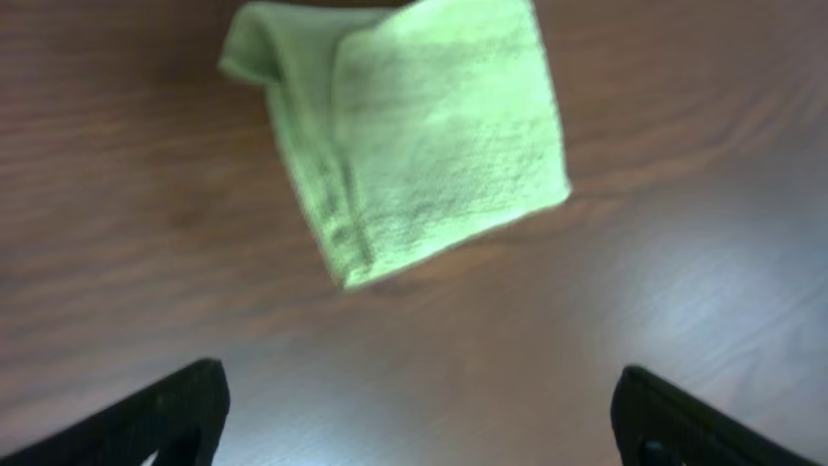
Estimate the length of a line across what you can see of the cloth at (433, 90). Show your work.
Real size ~ 14.2 cm
Endpoints: (282, 153), (543, 45)
Size in pixels = sqrt((543 - 282)**2 + (153 - 45)**2) = 282 px
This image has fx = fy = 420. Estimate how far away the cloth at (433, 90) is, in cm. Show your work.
Depth = focal length * real size / size in pixels = 420 * 14.2 / 282 = 21.1 cm
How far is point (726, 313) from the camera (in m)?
0.354
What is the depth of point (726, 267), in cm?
35.5
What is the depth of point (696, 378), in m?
0.337
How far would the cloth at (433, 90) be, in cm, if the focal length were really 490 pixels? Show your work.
Depth = focal length * real size / size in pixels = 490 * 14.2 / 282 = 24.7 cm
